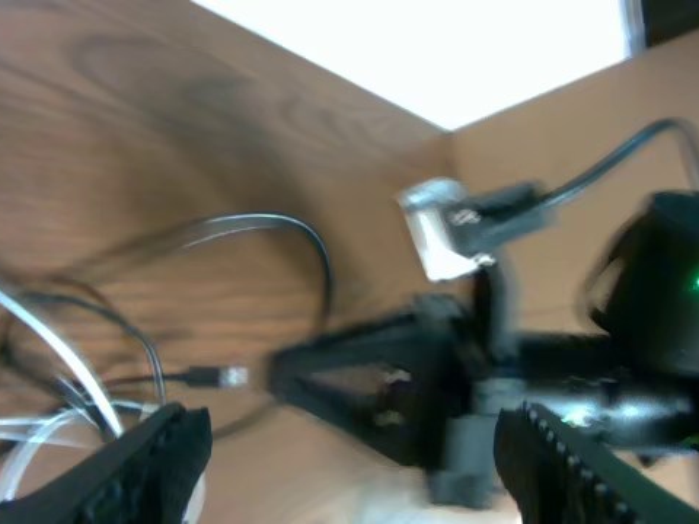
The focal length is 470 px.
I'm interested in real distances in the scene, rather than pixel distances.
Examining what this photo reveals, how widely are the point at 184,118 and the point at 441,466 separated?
37.2 centimetres

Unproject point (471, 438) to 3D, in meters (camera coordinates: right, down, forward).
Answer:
(0.048, 0.070, 0.187)

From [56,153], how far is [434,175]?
2.276 ft

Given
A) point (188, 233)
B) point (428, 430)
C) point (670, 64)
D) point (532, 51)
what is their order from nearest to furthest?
point (428, 430) → point (188, 233) → point (532, 51) → point (670, 64)

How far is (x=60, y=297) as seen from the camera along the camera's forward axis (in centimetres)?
31.2

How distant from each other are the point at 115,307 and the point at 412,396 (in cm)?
23.9

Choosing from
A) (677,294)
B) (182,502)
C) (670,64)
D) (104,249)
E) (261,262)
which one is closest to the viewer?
(182,502)

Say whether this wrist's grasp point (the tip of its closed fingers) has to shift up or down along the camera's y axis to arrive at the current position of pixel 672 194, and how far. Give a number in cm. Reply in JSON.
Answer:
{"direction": "up", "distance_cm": 6.4}

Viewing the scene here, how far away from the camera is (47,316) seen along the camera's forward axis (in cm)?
30.3

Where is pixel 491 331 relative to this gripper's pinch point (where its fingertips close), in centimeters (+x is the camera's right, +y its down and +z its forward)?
(6.0, -0.4, 10.6)

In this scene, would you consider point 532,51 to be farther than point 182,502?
Yes

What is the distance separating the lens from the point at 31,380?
28.8 cm

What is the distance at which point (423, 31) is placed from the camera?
2.041ft

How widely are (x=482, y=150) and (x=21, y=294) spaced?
2.931 ft

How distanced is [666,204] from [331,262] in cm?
40.6

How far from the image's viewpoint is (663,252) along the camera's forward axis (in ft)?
0.59

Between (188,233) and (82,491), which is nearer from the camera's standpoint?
(82,491)

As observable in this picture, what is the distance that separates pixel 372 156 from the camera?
2.351 ft

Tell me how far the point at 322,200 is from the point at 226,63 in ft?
0.61

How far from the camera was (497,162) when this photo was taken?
3.220 feet

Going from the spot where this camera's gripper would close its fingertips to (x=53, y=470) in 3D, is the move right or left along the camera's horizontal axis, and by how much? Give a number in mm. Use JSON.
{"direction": "left", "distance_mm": 180}

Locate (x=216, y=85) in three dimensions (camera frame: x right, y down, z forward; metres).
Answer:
(-0.134, -0.177, 0.475)

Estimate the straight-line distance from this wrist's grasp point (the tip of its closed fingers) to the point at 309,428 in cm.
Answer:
40.6

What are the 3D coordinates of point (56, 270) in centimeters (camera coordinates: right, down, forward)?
(-19.4, 0.5, 31.4)

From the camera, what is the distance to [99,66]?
37.3 centimetres

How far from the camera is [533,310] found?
950mm

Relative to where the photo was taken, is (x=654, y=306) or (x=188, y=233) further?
(x=188, y=233)
